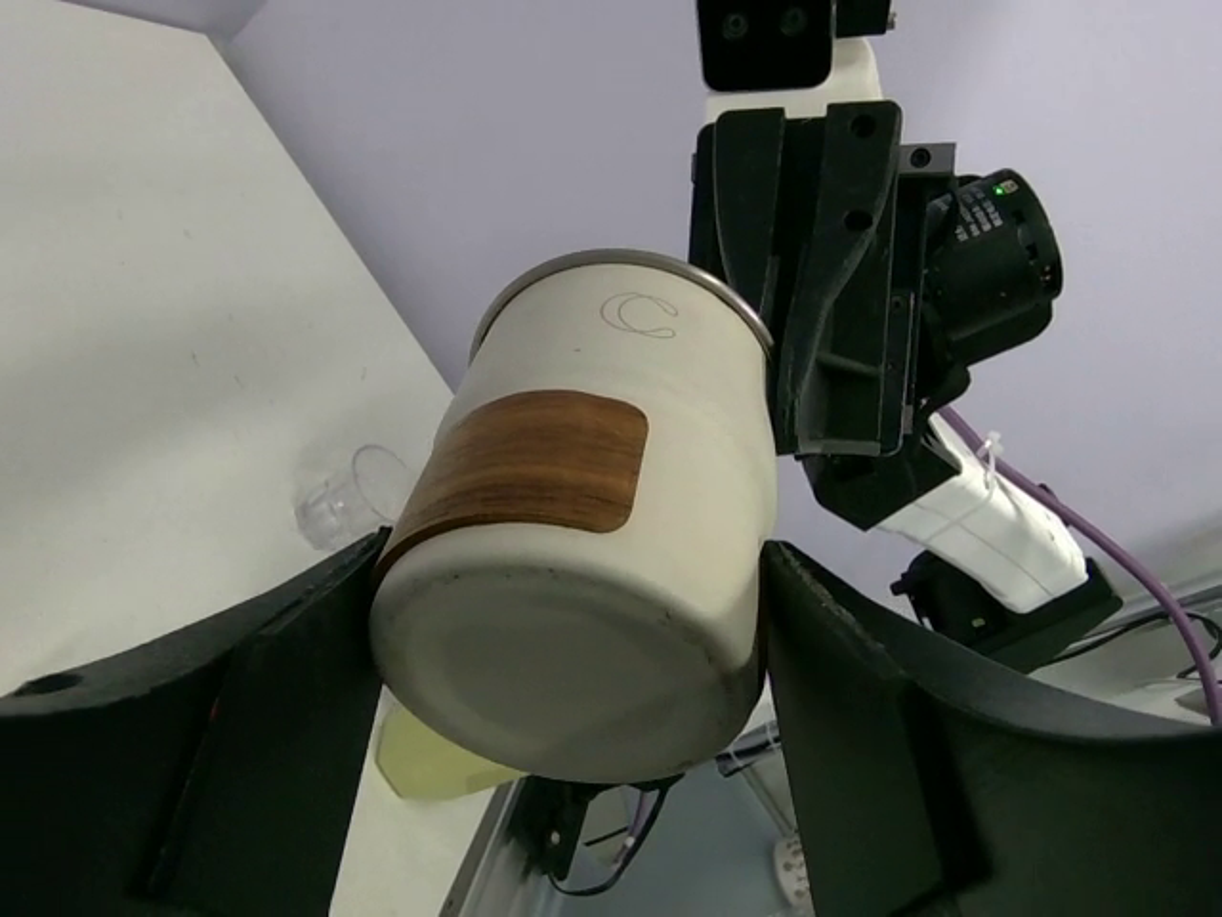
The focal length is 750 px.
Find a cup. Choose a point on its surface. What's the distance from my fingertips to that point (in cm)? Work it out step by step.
Where the fingertips would meet: pixel (578, 552), depth ≈ 14.9 cm
Cup: pixel (562, 621), depth ≈ 10.8 cm
Forward = object depth - fingertip depth = 10.8 - 14.9 = -4.1 cm
Right of the fingertips ≈ -0.1 cm
Down from the fingertips ≈ 0.5 cm
Straight-line distance = sqrt(forward^2 + right^2 + down^2) = sqrt((-4.1)^2 + (-0.1)^2 + 0.5^2) = 4.1 cm
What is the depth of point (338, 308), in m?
0.716
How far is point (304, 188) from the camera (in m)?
0.757
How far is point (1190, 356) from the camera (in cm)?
71.4
